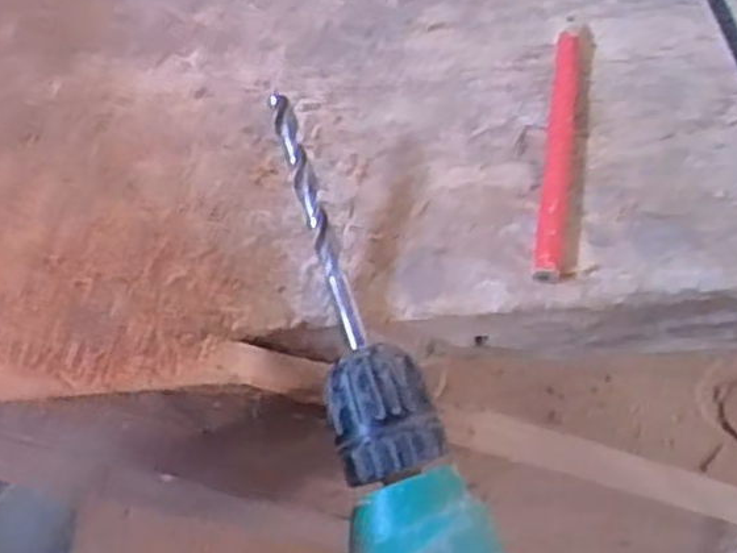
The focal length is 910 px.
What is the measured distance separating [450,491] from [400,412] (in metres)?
0.033

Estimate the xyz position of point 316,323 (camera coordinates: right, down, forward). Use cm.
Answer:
(-2.1, 1.9, 36.1)

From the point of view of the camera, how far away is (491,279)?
368 millimetres

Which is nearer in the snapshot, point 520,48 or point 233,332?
point 233,332

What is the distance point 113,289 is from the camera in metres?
0.369

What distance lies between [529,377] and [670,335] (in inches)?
29.95

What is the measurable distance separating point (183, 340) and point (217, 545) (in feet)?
2.377

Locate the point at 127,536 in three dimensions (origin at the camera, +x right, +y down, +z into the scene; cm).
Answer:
(-27.9, 30.0, 103.2)

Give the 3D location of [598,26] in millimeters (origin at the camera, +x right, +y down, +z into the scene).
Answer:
(116, -126, 473)

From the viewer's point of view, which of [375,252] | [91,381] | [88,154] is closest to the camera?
[91,381]

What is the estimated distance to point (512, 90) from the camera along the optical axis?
17.33 inches

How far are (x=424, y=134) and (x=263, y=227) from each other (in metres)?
0.090

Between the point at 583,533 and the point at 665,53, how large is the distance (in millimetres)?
241

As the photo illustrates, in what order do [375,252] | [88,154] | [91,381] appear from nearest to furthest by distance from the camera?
[91,381] → [375,252] → [88,154]

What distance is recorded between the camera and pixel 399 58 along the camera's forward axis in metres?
0.462

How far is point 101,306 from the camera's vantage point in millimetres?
363

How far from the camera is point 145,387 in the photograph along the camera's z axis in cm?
34.5

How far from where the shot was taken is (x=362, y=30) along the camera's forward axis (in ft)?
1.574

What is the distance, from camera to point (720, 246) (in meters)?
0.375

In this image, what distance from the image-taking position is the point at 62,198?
1.331ft

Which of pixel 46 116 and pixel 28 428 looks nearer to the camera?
pixel 28 428

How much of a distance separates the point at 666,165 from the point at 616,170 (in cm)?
2.3

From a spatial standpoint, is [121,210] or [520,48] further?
[520,48]
